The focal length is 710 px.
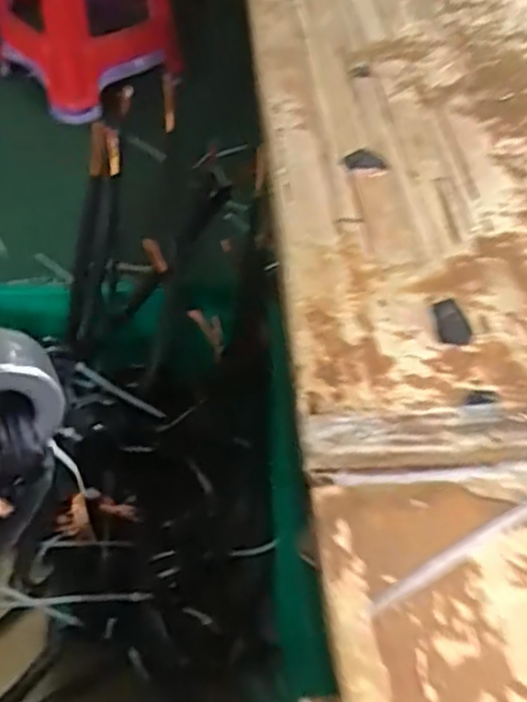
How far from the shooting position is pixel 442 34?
0.639 metres

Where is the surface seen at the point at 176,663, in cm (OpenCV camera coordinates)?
(-9.1, 32.6, 77.7)

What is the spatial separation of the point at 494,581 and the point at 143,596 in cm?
53.1

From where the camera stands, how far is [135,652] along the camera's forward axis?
0.780 m

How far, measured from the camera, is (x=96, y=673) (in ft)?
2.542

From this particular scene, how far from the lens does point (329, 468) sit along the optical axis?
1.202 feet

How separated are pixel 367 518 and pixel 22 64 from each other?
1606 mm

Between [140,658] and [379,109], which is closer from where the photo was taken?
[379,109]

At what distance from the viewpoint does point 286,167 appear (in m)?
0.504

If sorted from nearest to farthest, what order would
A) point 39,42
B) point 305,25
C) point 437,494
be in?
point 437,494, point 305,25, point 39,42

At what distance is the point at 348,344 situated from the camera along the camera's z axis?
40.3 cm

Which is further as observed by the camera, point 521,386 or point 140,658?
point 140,658

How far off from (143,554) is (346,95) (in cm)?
55.7

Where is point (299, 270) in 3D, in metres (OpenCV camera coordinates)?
(0.022, -0.050, 0.436)

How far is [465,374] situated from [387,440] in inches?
2.57

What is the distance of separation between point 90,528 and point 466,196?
0.568 m

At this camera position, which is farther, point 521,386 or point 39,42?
point 39,42

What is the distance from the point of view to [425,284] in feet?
1.439

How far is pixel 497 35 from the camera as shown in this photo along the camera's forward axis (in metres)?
0.646

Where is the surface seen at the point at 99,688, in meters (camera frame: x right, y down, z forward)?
(-0.170, 0.348, 0.770)

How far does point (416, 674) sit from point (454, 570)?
0.162 feet

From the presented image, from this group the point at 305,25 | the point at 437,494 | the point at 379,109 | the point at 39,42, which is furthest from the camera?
the point at 39,42

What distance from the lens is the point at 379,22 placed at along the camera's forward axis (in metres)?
0.655
